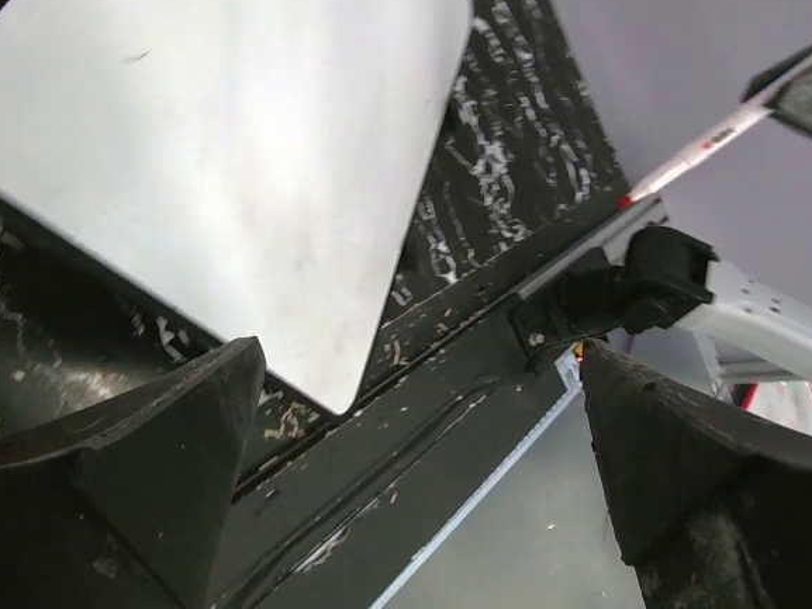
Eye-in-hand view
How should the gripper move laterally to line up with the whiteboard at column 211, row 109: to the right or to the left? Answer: Left
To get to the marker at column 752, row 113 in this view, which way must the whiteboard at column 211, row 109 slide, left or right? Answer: Right
